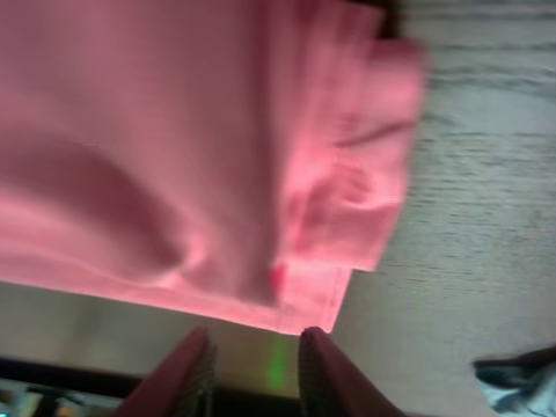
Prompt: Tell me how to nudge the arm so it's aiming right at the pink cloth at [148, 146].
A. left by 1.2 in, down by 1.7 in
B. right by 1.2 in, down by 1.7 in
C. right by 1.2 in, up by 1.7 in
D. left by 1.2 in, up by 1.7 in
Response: D

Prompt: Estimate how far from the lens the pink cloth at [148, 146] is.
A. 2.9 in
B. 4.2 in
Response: B

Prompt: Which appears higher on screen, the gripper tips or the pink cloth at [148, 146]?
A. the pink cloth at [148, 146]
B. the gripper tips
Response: A

